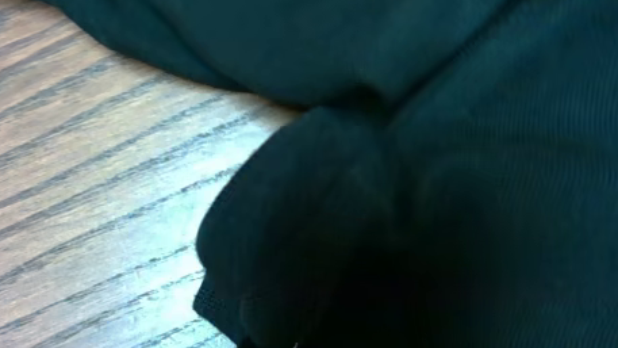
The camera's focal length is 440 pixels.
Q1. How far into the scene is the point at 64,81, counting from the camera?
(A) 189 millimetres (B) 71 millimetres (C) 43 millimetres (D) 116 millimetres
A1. D

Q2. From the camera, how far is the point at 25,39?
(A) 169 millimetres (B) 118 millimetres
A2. B

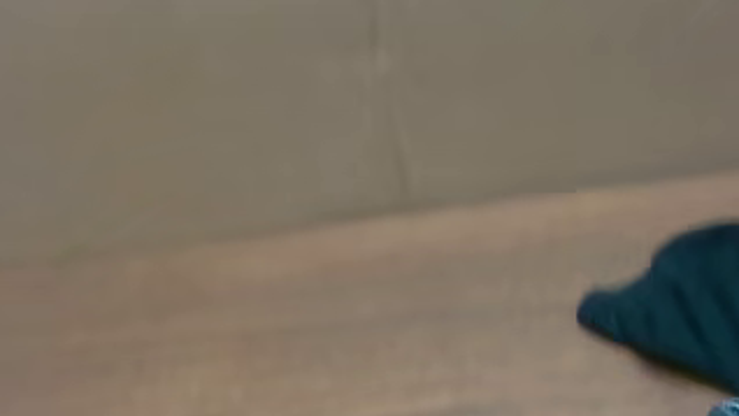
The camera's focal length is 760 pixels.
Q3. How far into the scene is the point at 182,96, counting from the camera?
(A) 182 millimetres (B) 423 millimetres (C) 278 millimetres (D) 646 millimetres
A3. D

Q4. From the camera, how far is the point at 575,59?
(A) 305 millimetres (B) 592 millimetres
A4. B

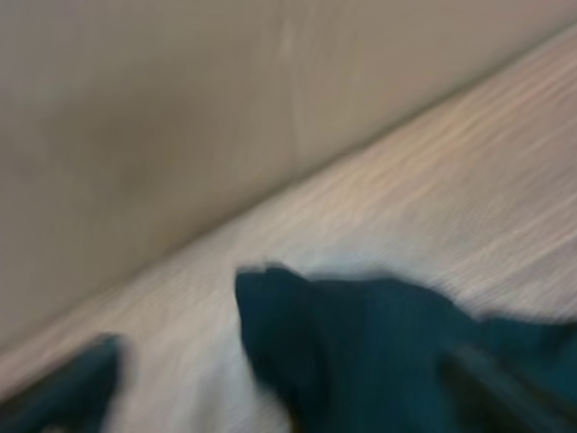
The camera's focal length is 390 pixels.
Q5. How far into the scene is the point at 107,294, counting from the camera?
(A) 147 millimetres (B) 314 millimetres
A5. B

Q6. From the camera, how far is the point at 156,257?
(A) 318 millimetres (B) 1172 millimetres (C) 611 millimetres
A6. A

